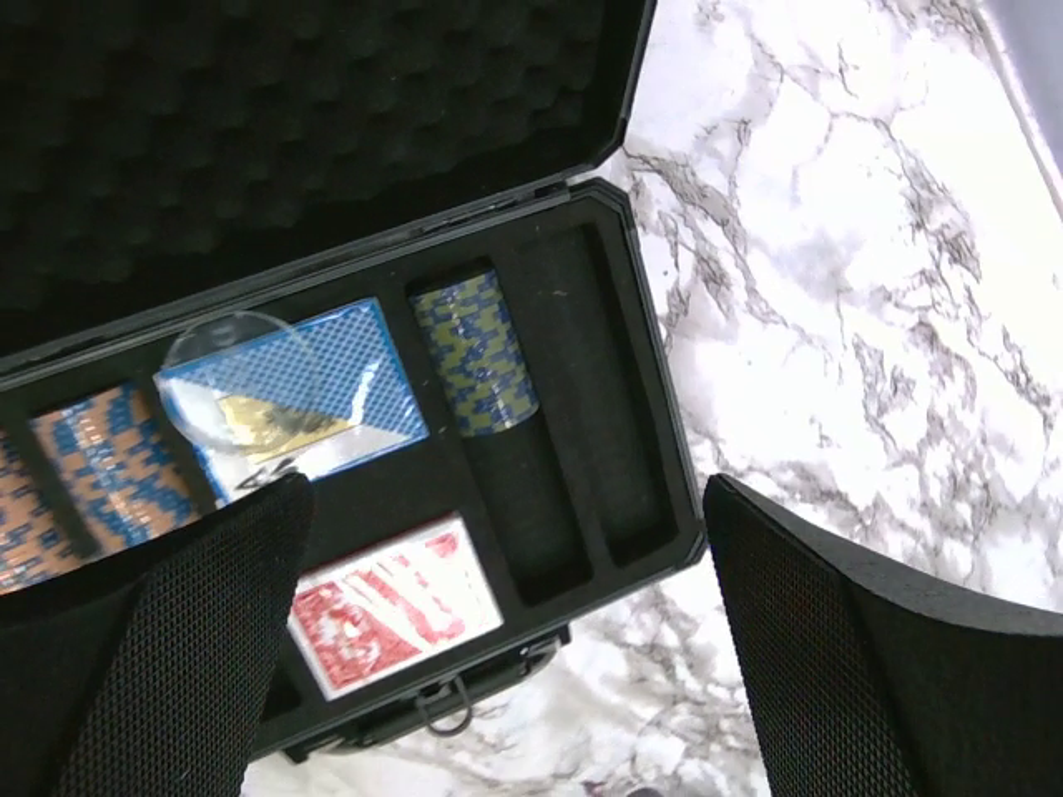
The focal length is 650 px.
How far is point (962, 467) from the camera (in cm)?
46.3
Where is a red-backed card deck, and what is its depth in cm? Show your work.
Position in the image: (404, 601)
Endpoints: (299, 646), (480, 567)
Size in pixels = sqrt((480 - 299)^2 + (646 - 567)^2) = 197 px
Physical size: about 9.0 cm
Distance = focal length * physical size / size in pixels = 650 * 9.0 / 197 = 29.7 cm
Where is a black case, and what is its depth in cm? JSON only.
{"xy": [529, 78], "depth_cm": 25.1}
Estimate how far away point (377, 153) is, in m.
0.250
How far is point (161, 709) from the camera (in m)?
0.090
